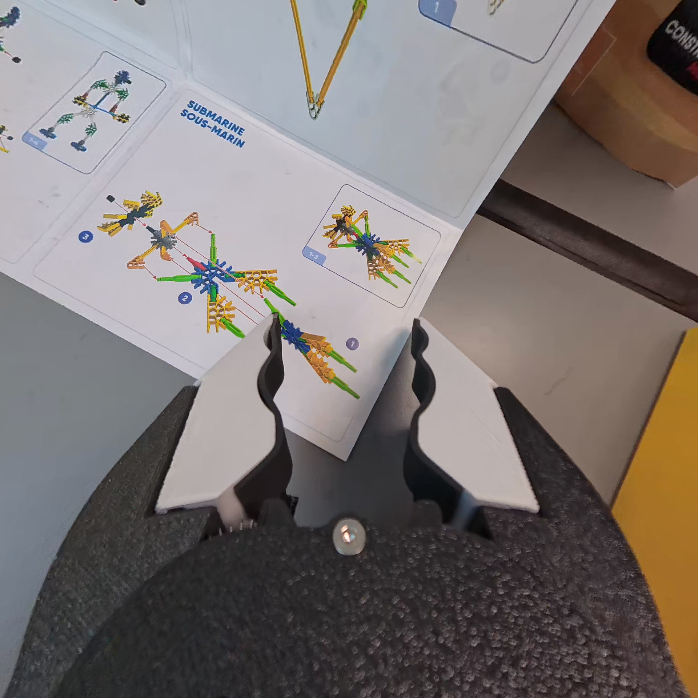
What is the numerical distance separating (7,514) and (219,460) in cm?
13.5

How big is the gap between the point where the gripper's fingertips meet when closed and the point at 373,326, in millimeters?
15

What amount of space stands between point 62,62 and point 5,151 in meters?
0.07

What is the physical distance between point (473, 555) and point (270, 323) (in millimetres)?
104

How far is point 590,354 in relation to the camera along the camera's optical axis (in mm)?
169

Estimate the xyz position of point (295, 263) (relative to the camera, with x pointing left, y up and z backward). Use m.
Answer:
(0.030, 0.047, -0.163)

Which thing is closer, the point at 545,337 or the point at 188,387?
the point at 188,387

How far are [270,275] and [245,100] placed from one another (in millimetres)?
105

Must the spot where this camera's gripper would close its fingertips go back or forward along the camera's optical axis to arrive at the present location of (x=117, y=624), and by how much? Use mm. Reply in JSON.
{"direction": "back", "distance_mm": 110}

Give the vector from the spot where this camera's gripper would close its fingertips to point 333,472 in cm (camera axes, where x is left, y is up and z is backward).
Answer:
(0.8, -7.4, 1.1)

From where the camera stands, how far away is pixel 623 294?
17.9 cm

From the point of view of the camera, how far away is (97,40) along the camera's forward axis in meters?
0.18

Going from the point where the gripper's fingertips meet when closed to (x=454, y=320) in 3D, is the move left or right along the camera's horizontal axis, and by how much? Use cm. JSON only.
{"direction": "right", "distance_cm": 5.9}

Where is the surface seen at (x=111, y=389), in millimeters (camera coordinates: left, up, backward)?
(113, -20, -140)

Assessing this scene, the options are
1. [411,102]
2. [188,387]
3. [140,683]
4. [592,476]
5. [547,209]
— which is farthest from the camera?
[547,209]

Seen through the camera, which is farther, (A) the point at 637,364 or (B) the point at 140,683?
(A) the point at 637,364

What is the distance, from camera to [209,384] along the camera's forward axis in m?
0.09

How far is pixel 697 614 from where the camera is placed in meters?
0.10

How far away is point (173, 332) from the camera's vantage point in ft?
0.49

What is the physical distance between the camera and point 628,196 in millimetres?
195

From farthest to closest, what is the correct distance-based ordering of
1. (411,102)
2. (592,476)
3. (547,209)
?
(547,209), (592,476), (411,102)

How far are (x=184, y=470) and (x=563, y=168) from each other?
0.872 feet

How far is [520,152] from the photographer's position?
7.65 inches

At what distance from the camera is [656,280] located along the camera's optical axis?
0.18m

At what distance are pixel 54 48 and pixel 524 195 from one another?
0.30 m

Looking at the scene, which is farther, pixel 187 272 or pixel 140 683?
pixel 187 272

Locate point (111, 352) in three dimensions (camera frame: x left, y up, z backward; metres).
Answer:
(0.117, -0.002, -0.143)
